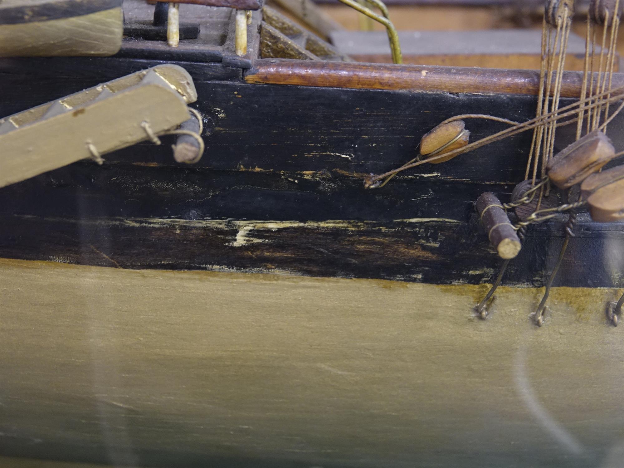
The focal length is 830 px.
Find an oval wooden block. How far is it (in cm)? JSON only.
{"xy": [580, 159], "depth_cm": 21.6}
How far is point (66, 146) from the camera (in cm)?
20.9
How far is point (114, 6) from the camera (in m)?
0.211
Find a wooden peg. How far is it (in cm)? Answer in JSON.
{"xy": [498, 226], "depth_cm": 22.5}
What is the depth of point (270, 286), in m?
0.264
